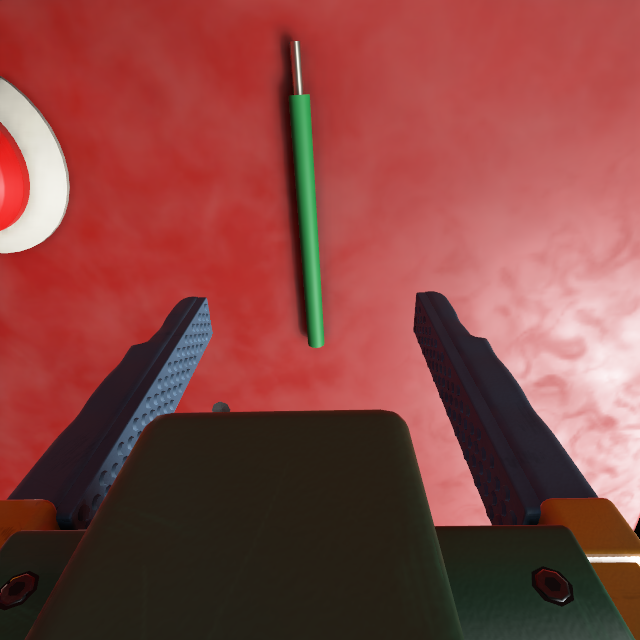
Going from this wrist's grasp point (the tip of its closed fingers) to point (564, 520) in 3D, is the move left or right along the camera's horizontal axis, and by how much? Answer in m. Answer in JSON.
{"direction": "right", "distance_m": 0.044}

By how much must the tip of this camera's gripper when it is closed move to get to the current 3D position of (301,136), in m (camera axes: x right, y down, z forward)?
(-0.007, -0.101, 0.071)

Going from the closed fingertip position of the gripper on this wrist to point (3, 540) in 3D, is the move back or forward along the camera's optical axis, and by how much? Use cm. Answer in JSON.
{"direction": "back", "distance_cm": 10.0}

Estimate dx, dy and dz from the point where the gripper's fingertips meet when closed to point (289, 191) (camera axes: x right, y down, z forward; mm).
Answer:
(-16, -78, 96)

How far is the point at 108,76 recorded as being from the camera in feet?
0.776

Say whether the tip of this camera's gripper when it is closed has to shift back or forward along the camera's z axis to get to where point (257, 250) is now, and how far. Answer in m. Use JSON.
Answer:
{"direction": "forward", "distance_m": 0.114}

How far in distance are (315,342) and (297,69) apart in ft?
0.550

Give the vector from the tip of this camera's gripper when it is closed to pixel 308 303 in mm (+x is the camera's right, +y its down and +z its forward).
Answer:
(-5, -9, 119)

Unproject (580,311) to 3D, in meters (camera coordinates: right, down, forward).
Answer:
(0.187, -0.006, 0.303)

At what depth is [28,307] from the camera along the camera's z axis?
301 millimetres

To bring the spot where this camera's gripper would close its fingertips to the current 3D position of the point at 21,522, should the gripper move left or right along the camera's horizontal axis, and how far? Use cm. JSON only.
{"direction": "left", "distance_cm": 4.7}

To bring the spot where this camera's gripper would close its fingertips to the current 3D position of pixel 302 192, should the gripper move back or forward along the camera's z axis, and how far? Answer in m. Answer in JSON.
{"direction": "forward", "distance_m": 0.086}

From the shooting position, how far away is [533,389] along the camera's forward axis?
33.4 centimetres

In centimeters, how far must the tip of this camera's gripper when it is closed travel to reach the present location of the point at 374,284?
13.3

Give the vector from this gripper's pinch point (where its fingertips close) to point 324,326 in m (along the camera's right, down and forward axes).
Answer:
(0.007, 0.007, 0.140)

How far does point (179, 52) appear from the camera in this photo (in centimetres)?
23.1

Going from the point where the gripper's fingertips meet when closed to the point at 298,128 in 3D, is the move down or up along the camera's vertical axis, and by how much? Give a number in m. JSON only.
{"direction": "up", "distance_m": 0.105}

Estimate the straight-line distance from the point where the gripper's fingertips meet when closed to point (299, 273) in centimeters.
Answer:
12.5
